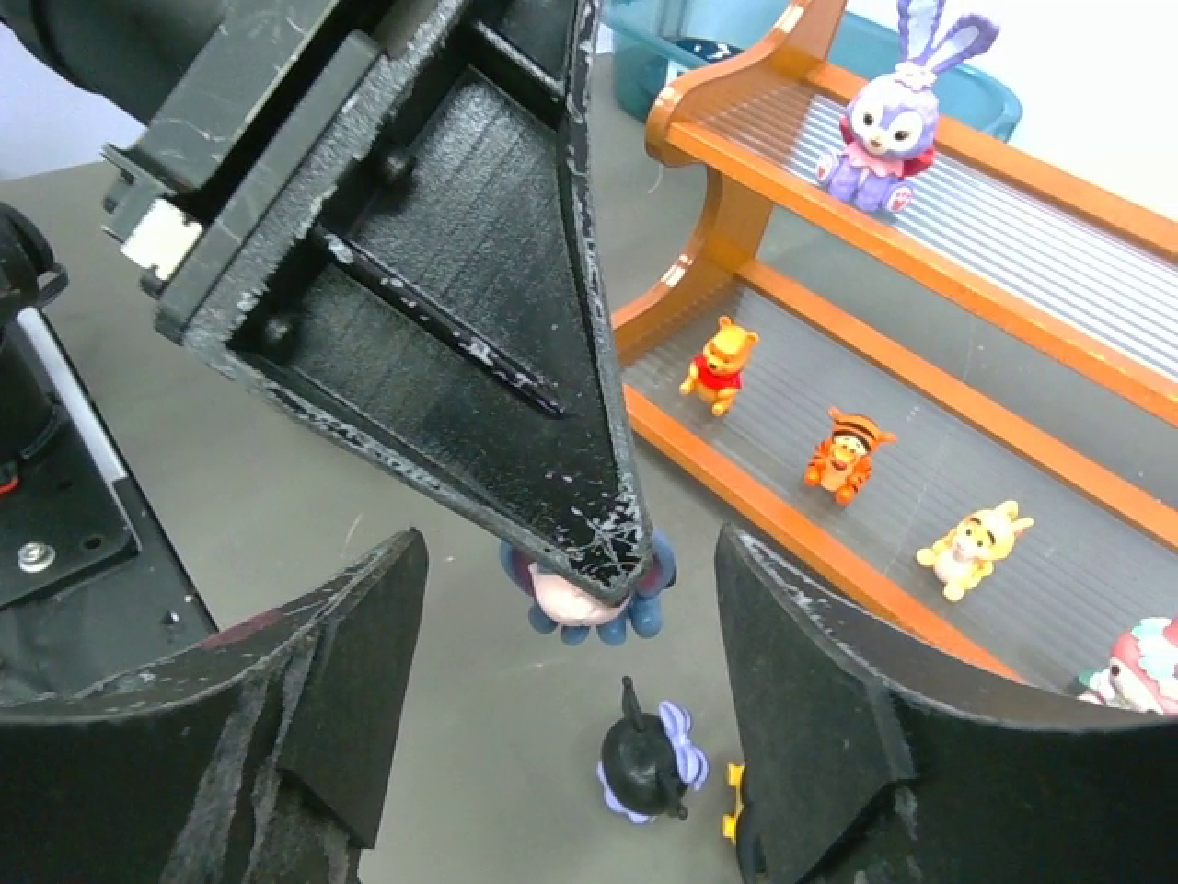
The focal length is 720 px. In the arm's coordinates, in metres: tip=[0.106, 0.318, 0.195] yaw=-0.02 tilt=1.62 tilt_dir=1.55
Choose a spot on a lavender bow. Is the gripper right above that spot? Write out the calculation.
Lavender bow: at (692, 765)
Going straight down, the gripper lands at: (570, 546)
Offset right in the image: about 0.058 m
Offset up in the image: about 0.003 m
Image right, in the arm's axes = (cos(yaw), sin(yaw)) = (cos(-0.02), sin(-0.02)) = (1.000, -0.020)
Image up, in the arm's axes = (-sin(yaw), cos(yaw)) = (0.020, 1.000)
Move = offset right * image right + offset up * image up = 0.058 * (1.000, -0.020) + 0.003 * (0.020, 1.000) = (0.058, 0.002) m
New position = tip + move = (0.106, 0.318) + (0.058, 0.002) = (0.164, 0.320) m
Distance to move = sqrt(0.058^2 + 0.002^2) = 0.058 m
Lined up (within 0.02 m)? 0.058 >= 0.02, so no
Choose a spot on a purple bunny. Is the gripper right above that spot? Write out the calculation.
Purple bunny: at (893, 115)
Going straight down, the gripper lands at: (570, 546)
Offset right in the image: about 0.125 m
Offset up in the image: about 0.203 m
Image right, in the arm's axes = (cos(yaw), sin(yaw)) = (cos(-0.02), sin(-0.02)) = (1.000, -0.020)
Image up, in the arm's axes = (-sin(yaw), cos(yaw)) = (0.020, 1.000)
Move = offset right * image right + offset up * image up = 0.125 * (1.000, -0.020) + 0.203 * (0.020, 1.000) = (0.129, 0.201) m
New position = tip + move = (0.106, 0.318) + (0.129, 0.201) = (0.235, 0.519) m
Distance to move = sqrt(0.129^2 + 0.201^2) = 0.239 m
Lined up (within 0.02 m)? 0.239 >= 0.02, so no
